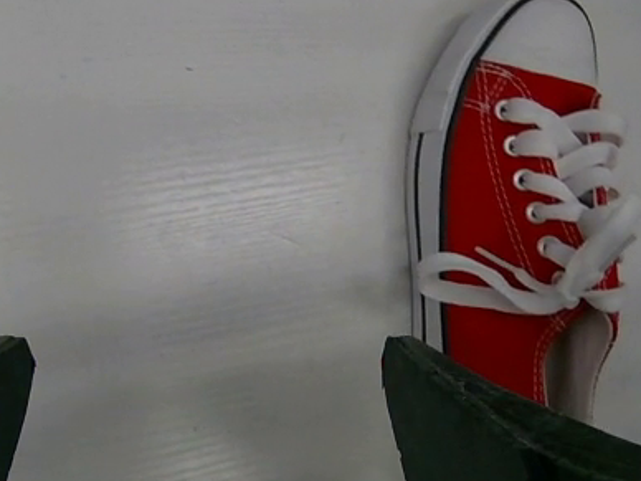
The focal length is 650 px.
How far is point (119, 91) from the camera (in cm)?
27.2
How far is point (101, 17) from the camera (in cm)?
27.0
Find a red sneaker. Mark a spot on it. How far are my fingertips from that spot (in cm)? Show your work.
Where the fingertips would meet: at (205, 347), depth: about 14.9 cm
Red sneaker: at (521, 222), depth: about 28.4 cm
Forward = object depth - fingertip depth = 28.4 - 14.9 = 13.5 cm
Right of the fingertips: about 13.4 cm
Down from the fingertips: about -4.0 cm
Total distance = sqrt(forward^2 + right^2 + down^2) = sqrt(13.5^2 + 13.4^2 + (-4.0)^2) = 19.4 cm
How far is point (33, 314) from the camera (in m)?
0.257
